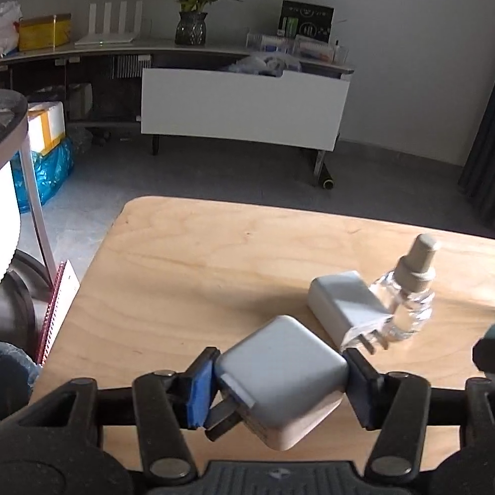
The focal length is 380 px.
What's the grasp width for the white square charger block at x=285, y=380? I'd put it at 4.0cm.
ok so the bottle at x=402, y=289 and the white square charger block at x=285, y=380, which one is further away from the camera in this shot The bottle is deeper.
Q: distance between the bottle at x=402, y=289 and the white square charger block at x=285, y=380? Close to 14.5cm.
